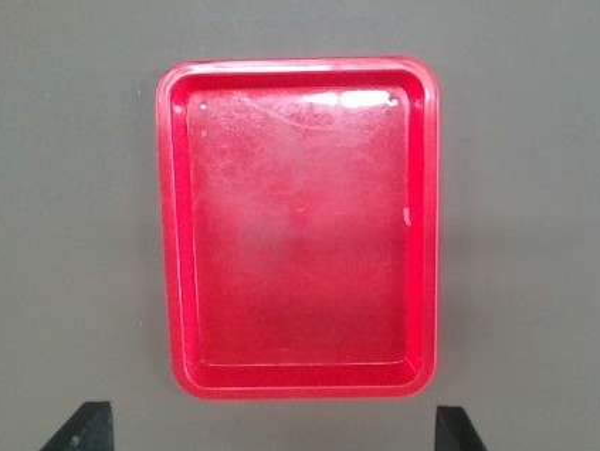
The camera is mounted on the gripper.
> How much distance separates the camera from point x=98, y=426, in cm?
Roughly 14.3 centimetres from the viewpoint.
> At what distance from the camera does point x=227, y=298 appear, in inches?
Maybe 22.6 inches.
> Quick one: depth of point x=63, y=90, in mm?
About 548 millimetres.
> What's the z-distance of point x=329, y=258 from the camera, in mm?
Close to 562 millimetres.
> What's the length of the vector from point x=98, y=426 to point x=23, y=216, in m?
Roughly 0.491 metres in a straight line.
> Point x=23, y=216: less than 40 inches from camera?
yep
